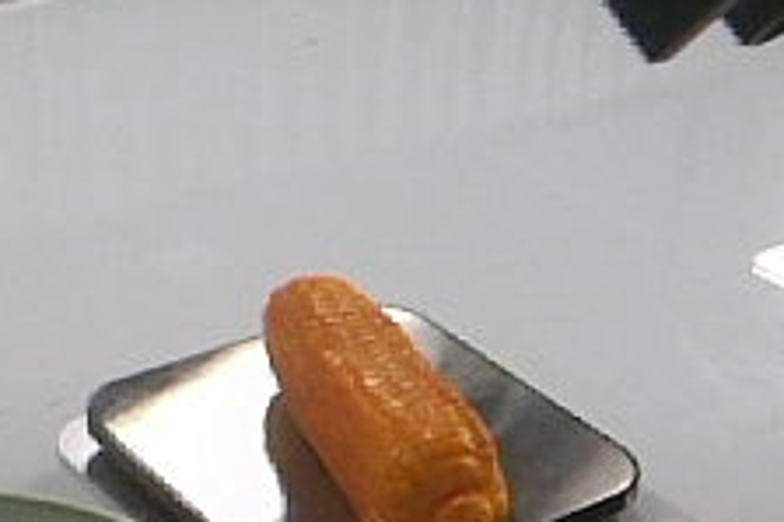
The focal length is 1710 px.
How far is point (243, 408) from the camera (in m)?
0.56
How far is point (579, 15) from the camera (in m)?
1.03
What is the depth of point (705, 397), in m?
0.66
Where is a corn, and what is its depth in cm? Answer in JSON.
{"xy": [414, 460], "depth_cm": 47.1}
